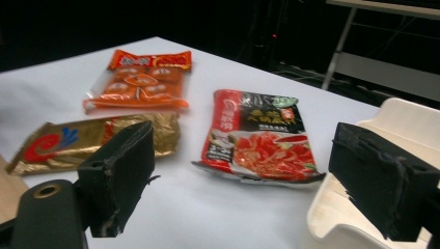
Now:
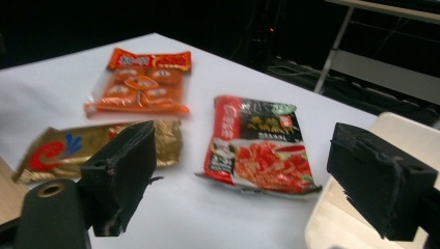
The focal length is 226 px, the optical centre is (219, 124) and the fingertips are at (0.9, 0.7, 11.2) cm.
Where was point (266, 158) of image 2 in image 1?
[266, 148]
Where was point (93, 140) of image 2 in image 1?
[89, 132]
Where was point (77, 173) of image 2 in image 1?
[72, 165]
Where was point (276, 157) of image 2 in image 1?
[277, 146]
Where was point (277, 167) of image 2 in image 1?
[278, 156]
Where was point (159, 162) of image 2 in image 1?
[156, 153]
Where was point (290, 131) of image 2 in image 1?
[291, 122]
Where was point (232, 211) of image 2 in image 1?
[232, 200]
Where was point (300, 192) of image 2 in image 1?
[302, 179]
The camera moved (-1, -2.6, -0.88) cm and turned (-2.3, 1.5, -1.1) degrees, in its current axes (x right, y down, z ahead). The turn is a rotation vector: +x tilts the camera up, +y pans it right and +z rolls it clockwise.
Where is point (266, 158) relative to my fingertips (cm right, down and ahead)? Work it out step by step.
Same point in image 1: (266, 148)
Lens distortion: small
Corrected for the turn = (266, 148) rotated by (2.3, -1.5, 1.1) degrees = (259, 140)
Disparity in y = 140 - 158 = -18 px
Pixels from centre = 140 - 124 = 16 px
Depth = (focal length × move down - pixels from centre × move ahead) / disparity = (226 × (-2.6) - 16 × (-0.88)) / (-18) = (-587.6 - (-14.08)) / (-18) = -573.52 / (-18) = 31.9 cm
Right of the camera = (x - centre x) × depth / focal length = (266 - 219) × 31.9 / 226 = 6.6 cm
Down from the camera = (y - centre y) × depth / focal length = (158 - 124) × 31.9 / 226 = 4.8 cm
From the fingertips = (right, down, depth) - fingertips = (6.6, 4.8, 31.9) - (0.9, 0.7, 11.2) = (5.7, 4.1, 20.7) cm
Between the fingers? no
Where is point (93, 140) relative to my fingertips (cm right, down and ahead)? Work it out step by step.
Same point in image 1: (89, 132)
Lens distortion: small
Corrected for the turn = (89, 132) rotated by (2.3, -1.5, 1.1) degrees = (81, 120)
Disparity in y = 120 - 140 = -20 px
Pixels from centre = 120 - 124 = -4 px
Depth = (focal length × move down - pixels from centre × move ahead) / disparity = (226 × (-2.6) - (-4) × (-0.88)) / (-20) = (-587.6 - 3.52) / (-20) = -591.12 / (-20) = 29.6 cm
Right of the camera = (x - centre x) × depth / focal length = (93 - 219) × 29.6 / 226 = -16.5 cm
Down from the camera = (y - centre y) × depth / focal length = (140 - 124) × 29.6 / 226 = 2.1 cm
From the fingertips = (right, down, depth) - fingertips = (-16.5, 2.1, 29.6) - (0.9, 0.7, 11.2) = (-17.4, 1.4, 18.4) cm
Between the fingers? no
